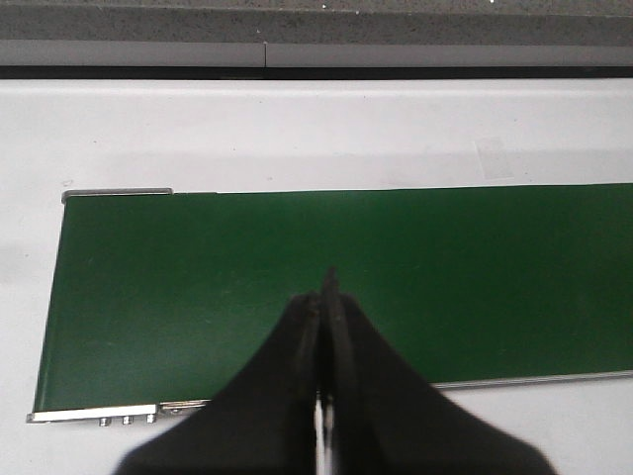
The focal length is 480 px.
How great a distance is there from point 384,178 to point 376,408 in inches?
16.22

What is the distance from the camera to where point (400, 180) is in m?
0.471

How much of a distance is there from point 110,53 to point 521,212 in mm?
399

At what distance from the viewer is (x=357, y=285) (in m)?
0.354

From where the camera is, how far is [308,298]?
11.0cm

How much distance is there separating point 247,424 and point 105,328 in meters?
0.297

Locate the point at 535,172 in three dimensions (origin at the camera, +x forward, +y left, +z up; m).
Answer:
(0.489, -0.219, 0.043)

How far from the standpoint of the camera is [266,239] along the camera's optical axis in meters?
0.363

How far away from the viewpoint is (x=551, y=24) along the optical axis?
0.458 meters

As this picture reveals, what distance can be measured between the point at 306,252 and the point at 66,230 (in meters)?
0.173

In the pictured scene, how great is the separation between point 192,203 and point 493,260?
0.233m

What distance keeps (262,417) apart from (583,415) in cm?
41.7

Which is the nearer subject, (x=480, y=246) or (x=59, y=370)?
(x=59, y=370)

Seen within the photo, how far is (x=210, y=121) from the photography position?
0.477 meters

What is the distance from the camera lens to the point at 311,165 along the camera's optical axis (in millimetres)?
468

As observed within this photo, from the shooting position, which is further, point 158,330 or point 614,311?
point 614,311

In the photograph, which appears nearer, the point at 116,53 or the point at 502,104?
the point at 116,53

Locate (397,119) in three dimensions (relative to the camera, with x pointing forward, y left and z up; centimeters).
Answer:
(50.1, -8.2, 9.9)

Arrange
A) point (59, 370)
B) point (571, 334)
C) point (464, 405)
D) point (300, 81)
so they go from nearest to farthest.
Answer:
1. point (59, 370)
2. point (571, 334)
3. point (464, 405)
4. point (300, 81)

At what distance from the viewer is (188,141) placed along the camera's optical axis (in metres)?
0.466

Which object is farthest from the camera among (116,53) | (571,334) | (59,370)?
(116,53)

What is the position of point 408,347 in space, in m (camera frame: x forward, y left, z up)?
(0.338, -0.064, -0.092)

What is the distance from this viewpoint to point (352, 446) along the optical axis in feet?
0.233
